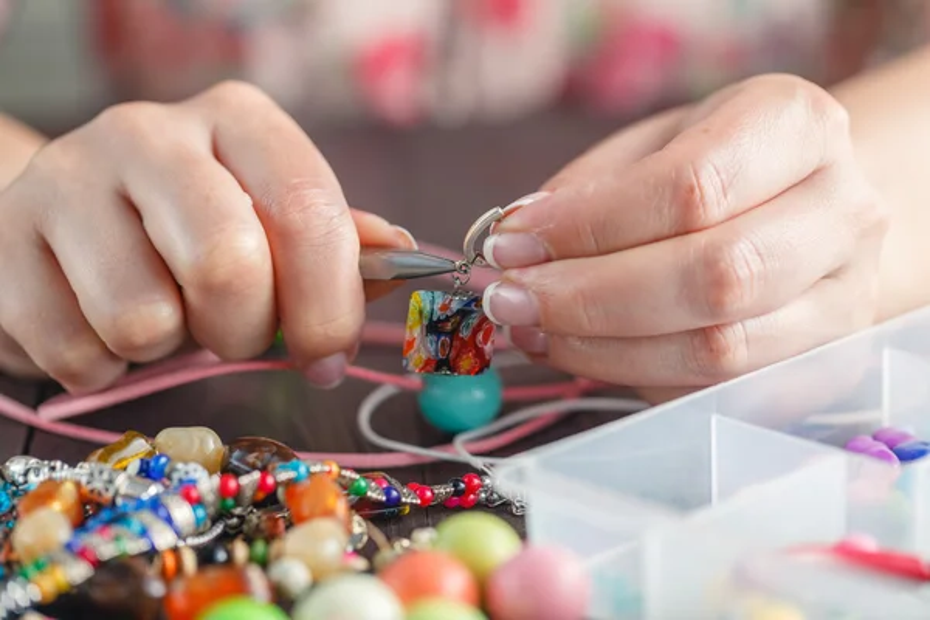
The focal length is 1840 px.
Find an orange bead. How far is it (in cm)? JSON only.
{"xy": [431, 578], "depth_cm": 27.3}
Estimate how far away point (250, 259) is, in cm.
34.9
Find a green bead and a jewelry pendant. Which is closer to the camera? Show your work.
Green bead: at (478, 541), depth ≈ 28.3 cm
Jewelry pendant: at (451, 320), depth ≈ 35.1 cm
Compare the depths: 28.3 < 35.1
Answer: green bead
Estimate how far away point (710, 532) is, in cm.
27.2
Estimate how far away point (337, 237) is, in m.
0.357
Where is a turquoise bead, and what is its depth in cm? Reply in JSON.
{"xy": [461, 400], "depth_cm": 35.9}
